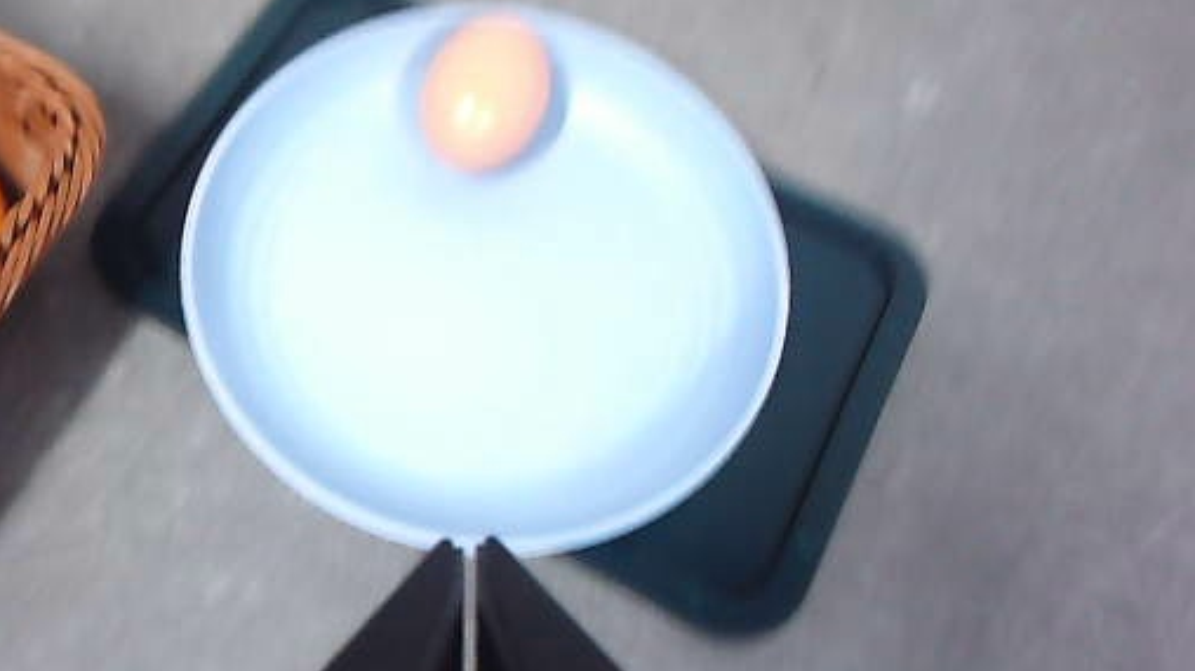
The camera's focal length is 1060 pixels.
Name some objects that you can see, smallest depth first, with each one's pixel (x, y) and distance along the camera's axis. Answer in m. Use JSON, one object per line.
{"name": "brown egg", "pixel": [485, 92], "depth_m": 0.360}
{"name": "light blue plate", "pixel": [551, 351], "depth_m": 0.364}

